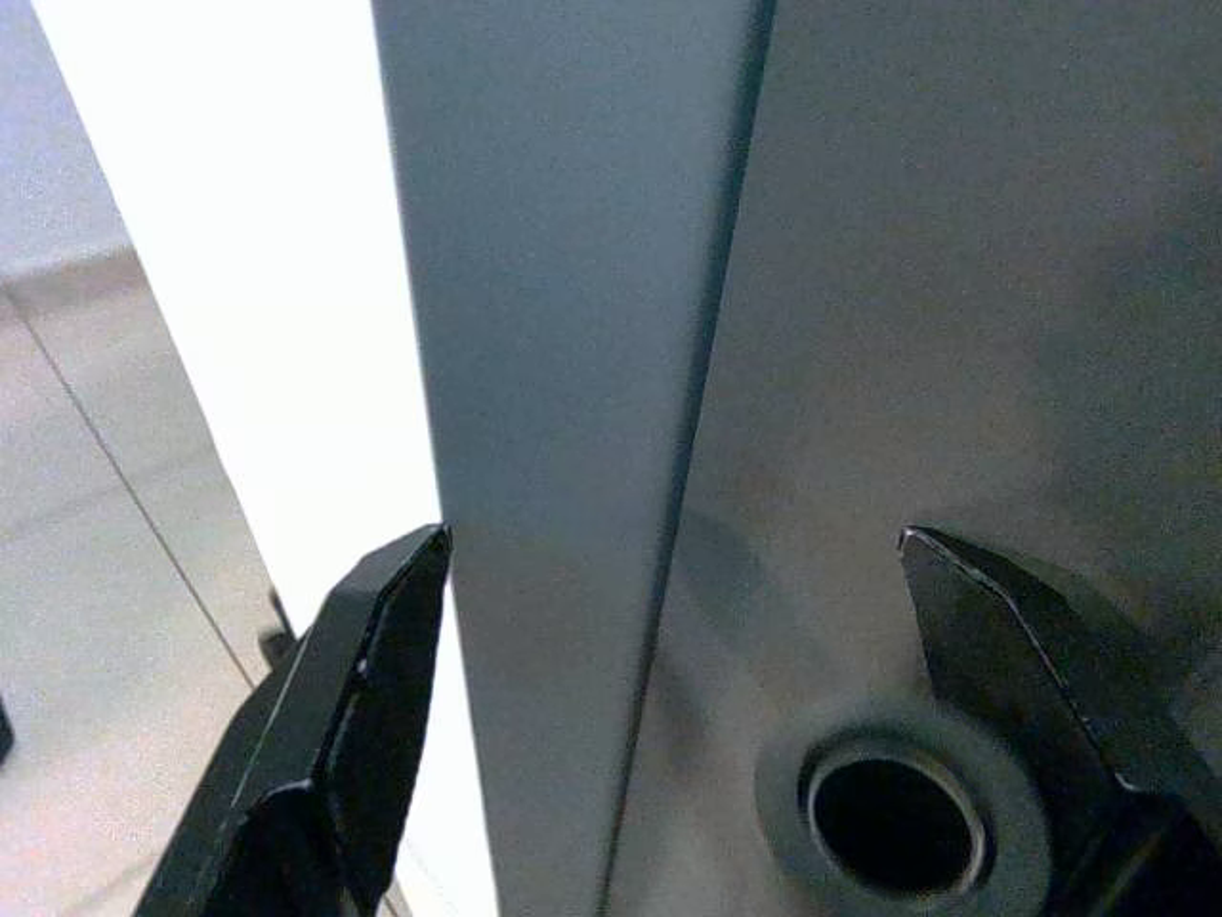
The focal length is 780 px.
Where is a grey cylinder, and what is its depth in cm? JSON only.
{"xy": [892, 803], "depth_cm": 8.6}
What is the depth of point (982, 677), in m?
0.087
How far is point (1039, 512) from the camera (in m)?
0.096
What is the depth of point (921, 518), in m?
0.105
